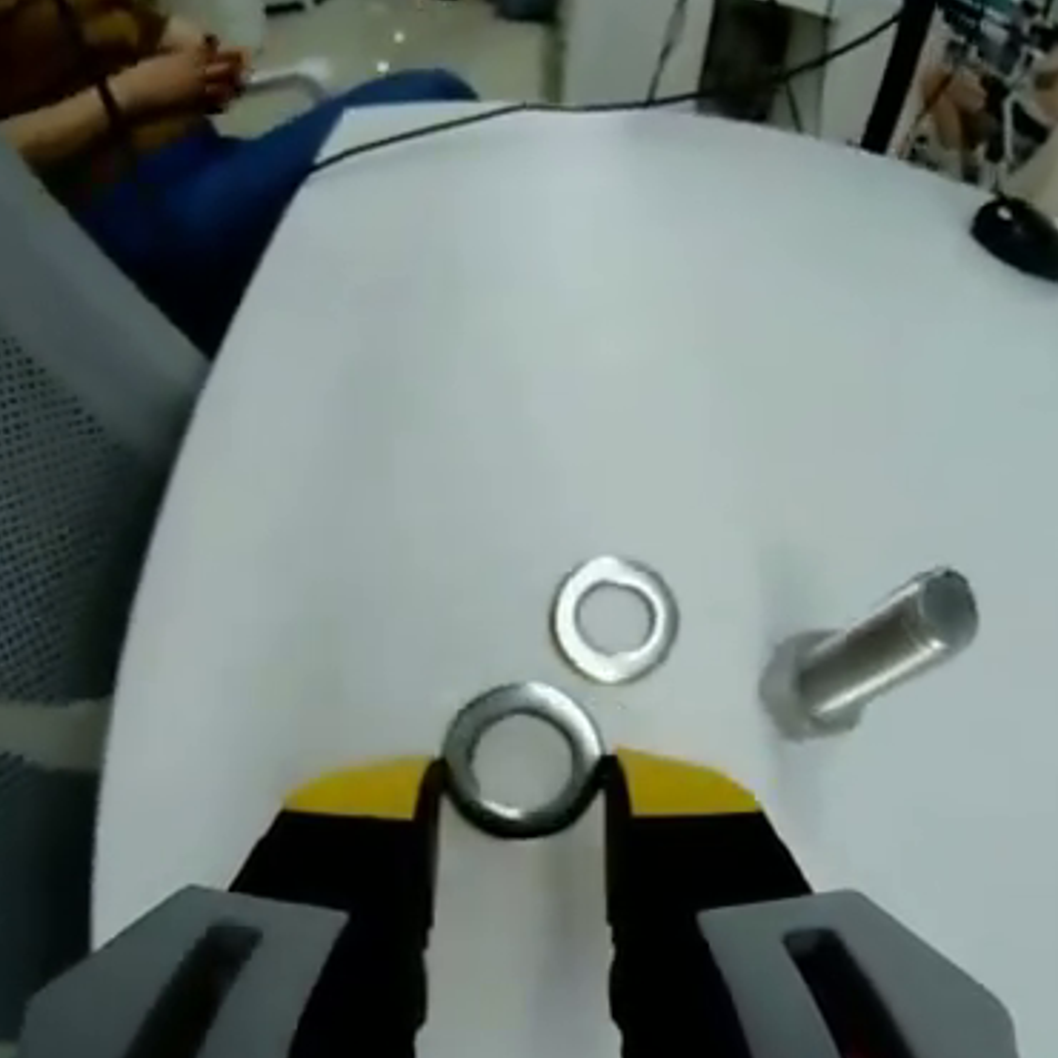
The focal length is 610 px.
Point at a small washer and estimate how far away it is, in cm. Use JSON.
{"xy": [610, 667], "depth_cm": 15.8}
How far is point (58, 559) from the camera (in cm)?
17.7
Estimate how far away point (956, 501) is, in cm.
18.4
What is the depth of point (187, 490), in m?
0.188
